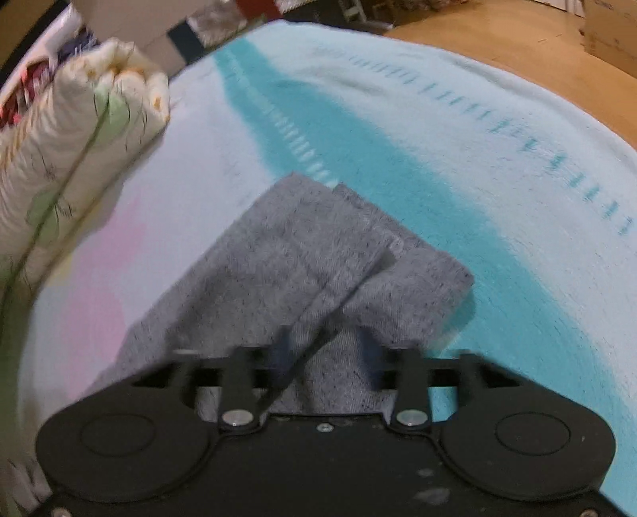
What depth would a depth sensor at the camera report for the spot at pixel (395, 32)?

Seen from the camera, the spot at pixel (395, 32) lies at a depth of 44.7in.

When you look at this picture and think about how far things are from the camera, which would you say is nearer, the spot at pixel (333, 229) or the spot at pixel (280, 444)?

Between the spot at pixel (333, 229) and the spot at pixel (280, 444), the one closer to the camera is the spot at pixel (280, 444).

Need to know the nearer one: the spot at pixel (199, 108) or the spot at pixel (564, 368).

Out of the spot at pixel (199, 108) and the spot at pixel (564, 368), closest to the camera is the spot at pixel (564, 368).

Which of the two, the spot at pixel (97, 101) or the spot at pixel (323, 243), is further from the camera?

Of the spot at pixel (97, 101) and the spot at pixel (323, 243), the one sitting further away is the spot at pixel (97, 101).

